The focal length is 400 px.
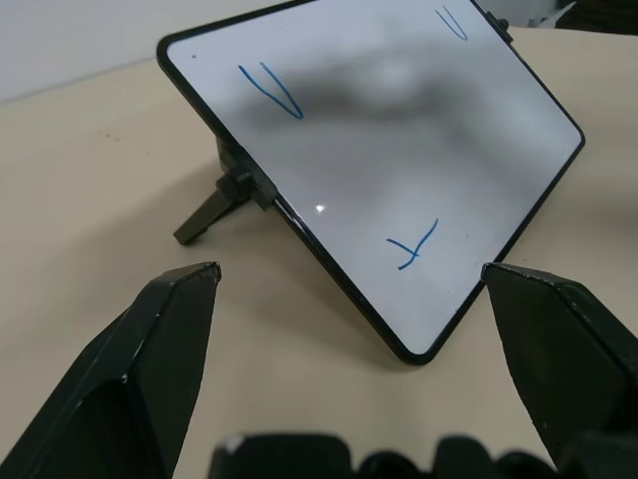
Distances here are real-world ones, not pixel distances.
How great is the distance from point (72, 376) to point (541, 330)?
0.08m

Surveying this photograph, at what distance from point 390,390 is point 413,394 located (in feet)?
0.04

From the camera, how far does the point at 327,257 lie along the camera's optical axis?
18.8 centimetres

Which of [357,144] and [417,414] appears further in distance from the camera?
[357,144]

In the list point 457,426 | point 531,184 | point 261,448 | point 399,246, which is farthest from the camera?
point 531,184

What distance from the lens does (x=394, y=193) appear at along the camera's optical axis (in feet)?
0.72

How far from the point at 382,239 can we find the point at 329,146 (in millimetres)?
57

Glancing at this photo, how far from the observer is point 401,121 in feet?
0.79

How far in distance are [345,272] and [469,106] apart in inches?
6.52

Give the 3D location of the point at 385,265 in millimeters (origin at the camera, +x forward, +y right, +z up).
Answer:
(199, 33, -13)

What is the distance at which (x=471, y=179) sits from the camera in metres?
0.25

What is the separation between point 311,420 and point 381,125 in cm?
16.4

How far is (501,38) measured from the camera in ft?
1.06

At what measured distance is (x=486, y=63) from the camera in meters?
0.30

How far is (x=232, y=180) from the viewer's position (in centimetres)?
17.8

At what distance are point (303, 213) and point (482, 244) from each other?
0.368 ft

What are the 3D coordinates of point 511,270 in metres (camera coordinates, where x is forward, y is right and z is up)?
(0.093, 0.046, -0.007)

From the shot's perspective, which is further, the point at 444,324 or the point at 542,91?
the point at 542,91

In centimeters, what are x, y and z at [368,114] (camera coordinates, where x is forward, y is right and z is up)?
(23.1, 2.9, 7.3)

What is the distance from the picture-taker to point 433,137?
248mm

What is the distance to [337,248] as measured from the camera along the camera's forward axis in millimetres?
192

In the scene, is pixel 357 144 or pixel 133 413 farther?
pixel 357 144

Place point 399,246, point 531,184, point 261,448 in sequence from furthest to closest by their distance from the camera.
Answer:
point 531,184
point 399,246
point 261,448
